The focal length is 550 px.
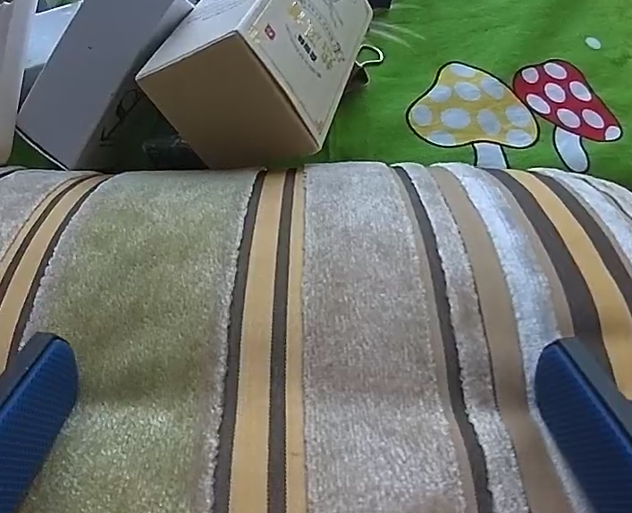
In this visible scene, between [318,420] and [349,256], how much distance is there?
4.4 centimetres

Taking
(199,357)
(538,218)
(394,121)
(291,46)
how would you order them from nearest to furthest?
1. (199,357)
2. (538,218)
3. (291,46)
4. (394,121)

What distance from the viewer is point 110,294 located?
12.6 centimetres

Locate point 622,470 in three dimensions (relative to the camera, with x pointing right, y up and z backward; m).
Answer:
(0.051, -0.038, -0.078)

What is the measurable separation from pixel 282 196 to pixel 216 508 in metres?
0.09

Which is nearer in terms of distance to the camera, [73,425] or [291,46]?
[73,425]

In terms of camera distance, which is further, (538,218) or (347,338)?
(538,218)

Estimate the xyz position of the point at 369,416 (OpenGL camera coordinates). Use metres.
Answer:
(0.011, -0.033, -0.109)

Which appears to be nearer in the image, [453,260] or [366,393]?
[366,393]

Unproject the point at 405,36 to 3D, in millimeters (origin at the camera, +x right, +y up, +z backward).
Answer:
(49, 116, -275)

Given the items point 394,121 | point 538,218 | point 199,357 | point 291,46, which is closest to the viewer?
point 199,357

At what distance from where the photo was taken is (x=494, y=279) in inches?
5.21

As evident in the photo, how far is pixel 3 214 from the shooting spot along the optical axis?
0.15m

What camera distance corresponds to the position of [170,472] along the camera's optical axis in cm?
10.0

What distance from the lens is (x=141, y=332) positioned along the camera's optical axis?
119 millimetres

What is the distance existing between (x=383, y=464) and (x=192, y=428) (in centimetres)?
3.8

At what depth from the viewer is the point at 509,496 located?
9.6 cm

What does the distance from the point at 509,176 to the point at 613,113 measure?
134 millimetres

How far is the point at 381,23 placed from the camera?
279 mm

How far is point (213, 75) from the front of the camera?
170 mm

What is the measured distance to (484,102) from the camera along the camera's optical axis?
0.830ft

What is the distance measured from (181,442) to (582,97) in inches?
10.16
